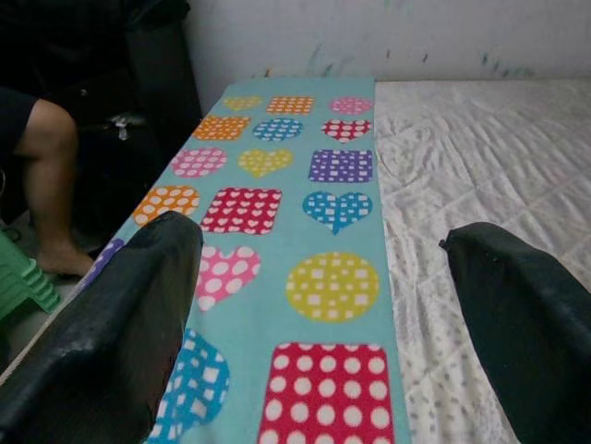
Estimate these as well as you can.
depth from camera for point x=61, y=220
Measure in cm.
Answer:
101.6 centimetres
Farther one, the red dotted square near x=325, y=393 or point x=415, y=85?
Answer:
point x=415, y=85
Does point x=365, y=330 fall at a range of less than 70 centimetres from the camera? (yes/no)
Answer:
yes
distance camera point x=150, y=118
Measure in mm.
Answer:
1120 millimetres
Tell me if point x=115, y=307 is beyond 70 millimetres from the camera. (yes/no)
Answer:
no
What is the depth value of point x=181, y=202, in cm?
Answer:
75.0 centimetres
